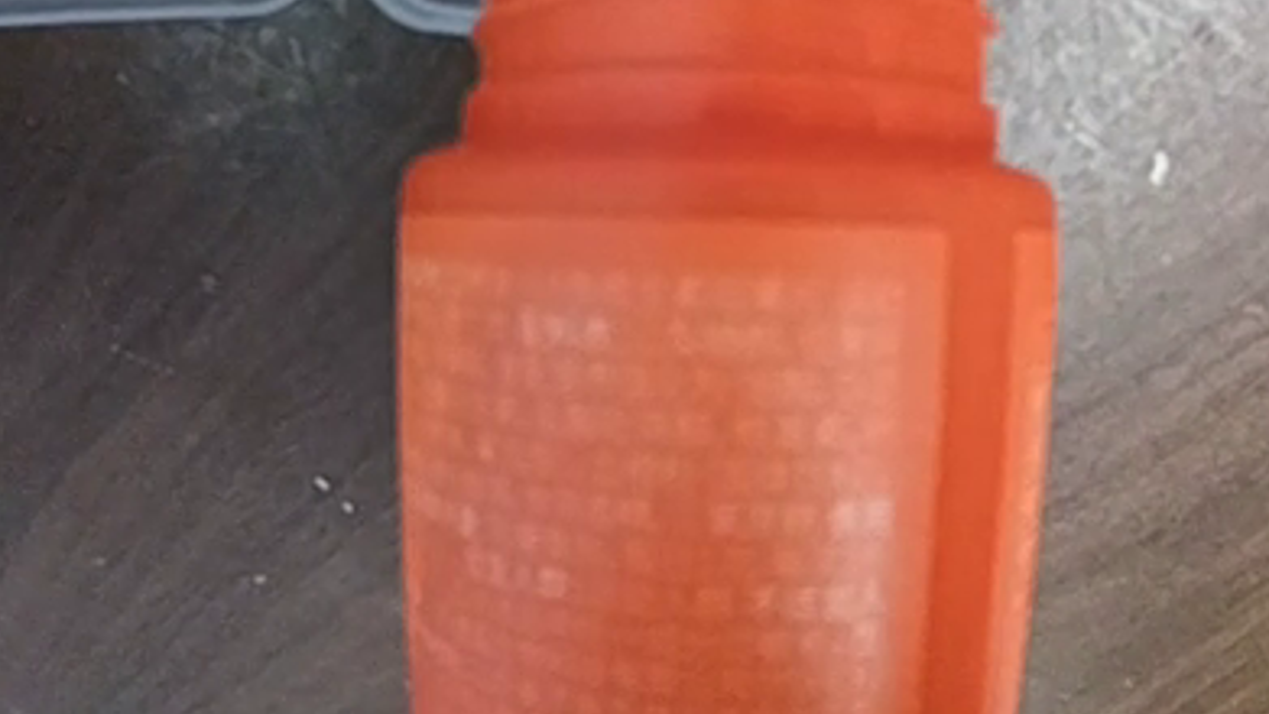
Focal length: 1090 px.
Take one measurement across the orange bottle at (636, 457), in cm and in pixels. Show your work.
True span ≈ 4.5 cm
Edges: (404, 457), (1040, 457)
Span in the image = 1040 − 404 = 636 px
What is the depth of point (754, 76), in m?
0.068
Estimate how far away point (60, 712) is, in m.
0.201
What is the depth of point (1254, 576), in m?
0.175
